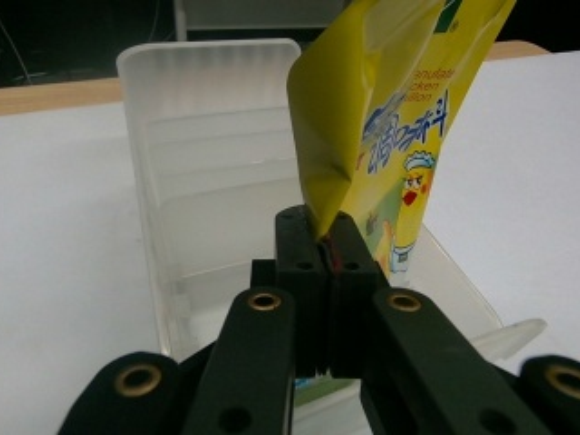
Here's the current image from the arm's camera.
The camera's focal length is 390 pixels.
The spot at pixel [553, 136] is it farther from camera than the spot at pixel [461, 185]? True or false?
True.
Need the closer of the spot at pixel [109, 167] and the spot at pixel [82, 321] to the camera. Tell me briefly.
The spot at pixel [82, 321], it seems.
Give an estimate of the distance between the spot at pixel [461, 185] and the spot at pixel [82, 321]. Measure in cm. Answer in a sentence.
My estimate is 29.6 cm.
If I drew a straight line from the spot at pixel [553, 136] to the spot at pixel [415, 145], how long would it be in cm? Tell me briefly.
Looks like 35.9 cm.
